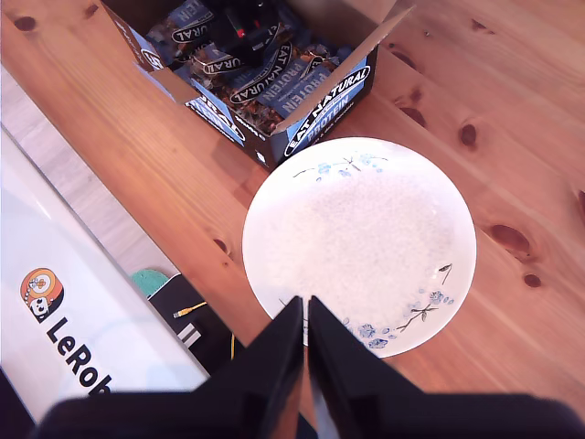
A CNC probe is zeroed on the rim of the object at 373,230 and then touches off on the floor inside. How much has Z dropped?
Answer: 3 centimeters
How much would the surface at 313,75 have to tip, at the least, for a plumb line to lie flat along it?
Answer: 84°
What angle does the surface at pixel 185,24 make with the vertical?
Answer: 88°
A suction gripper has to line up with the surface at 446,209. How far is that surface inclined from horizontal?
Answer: 56°
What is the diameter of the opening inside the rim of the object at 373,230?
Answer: 18 centimeters
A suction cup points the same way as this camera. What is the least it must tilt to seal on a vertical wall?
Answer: 69°
